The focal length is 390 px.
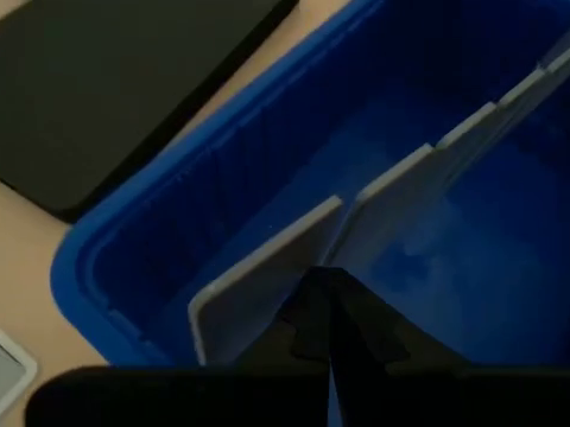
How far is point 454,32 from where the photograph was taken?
16.99 inches

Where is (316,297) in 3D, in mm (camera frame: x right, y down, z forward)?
(7, 18, 82)

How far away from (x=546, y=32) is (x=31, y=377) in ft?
2.029

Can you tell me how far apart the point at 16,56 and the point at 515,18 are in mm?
646

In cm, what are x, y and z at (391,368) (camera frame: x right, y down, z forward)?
(1.6, 2.3, 5.6)

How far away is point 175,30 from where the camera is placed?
0.578 metres

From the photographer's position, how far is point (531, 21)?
37.4cm

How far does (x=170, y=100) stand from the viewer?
0.513 meters

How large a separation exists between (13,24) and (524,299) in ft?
2.586

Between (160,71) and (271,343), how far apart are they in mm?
548

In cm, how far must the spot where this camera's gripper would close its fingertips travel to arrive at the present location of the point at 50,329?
41.1

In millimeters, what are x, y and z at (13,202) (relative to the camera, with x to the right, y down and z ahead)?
(-335, -14, 477)

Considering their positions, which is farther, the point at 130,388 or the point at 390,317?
the point at 390,317

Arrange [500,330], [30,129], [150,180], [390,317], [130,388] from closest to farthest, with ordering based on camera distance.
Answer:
[130,388] < [390,317] < [150,180] < [500,330] < [30,129]

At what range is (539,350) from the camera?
366mm

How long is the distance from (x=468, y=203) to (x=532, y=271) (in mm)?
98

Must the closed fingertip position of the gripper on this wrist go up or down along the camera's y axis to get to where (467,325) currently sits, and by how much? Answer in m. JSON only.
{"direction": "down", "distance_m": 0.092}

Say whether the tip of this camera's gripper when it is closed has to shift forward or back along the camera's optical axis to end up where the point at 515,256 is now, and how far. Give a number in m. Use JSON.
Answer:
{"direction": "forward", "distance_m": 0.303}

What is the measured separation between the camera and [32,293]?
42.7 centimetres

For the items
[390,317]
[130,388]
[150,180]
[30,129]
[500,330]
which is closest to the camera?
[130,388]

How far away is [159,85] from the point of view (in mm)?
525

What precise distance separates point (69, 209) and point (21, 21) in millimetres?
359

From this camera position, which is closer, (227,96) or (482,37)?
(482,37)

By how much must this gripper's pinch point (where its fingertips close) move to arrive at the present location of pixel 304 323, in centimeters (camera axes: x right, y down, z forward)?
(-0.9, 0.0, -3.9)

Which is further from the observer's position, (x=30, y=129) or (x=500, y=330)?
(x=30, y=129)

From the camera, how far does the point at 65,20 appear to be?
1.946ft

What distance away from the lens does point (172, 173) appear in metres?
0.268
